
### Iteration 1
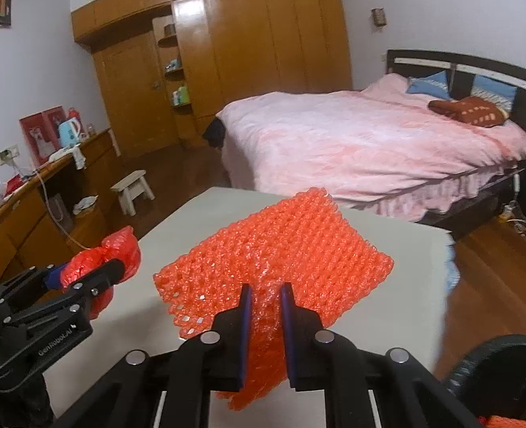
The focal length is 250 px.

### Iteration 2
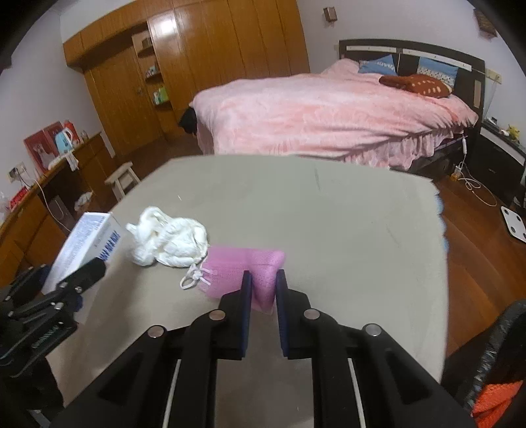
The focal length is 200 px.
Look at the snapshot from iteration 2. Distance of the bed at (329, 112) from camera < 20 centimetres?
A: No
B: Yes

A


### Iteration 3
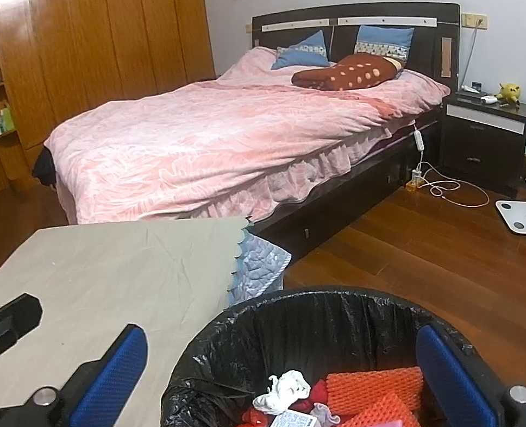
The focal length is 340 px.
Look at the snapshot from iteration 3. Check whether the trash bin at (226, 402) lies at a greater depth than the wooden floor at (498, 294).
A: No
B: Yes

A

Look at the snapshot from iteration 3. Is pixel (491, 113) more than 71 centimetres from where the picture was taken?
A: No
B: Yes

B

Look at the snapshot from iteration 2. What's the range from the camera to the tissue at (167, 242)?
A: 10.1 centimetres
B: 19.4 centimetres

B

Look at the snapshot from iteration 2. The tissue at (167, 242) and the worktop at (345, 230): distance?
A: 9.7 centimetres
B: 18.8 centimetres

B

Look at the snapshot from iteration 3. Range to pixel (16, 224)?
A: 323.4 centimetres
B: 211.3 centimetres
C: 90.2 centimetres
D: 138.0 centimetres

B

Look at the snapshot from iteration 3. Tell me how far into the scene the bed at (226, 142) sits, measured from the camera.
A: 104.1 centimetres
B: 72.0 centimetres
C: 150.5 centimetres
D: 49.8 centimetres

A

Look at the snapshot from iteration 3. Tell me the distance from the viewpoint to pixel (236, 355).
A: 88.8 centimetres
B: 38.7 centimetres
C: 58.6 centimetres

B

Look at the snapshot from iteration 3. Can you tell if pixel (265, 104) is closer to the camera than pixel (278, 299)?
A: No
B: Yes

A

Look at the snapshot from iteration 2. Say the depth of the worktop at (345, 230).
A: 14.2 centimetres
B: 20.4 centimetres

B

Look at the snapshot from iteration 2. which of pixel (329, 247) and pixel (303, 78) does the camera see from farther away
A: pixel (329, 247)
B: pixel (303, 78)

B

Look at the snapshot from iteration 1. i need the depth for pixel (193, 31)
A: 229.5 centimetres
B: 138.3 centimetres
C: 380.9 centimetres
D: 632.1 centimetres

A

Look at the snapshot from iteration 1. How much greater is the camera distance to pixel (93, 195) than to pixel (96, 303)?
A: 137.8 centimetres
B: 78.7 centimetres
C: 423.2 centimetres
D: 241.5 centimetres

A

